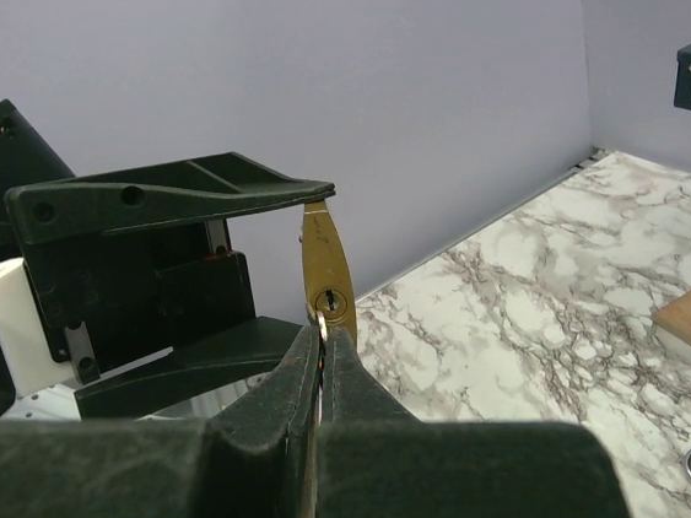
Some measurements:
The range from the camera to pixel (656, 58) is 699 millimeters.
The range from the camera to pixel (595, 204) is 752 millimeters.
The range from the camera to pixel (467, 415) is 553 millimeters.
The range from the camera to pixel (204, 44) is 578 millimeters.
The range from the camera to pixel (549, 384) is 545 millimeters.
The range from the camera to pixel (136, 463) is 32 millimeters.
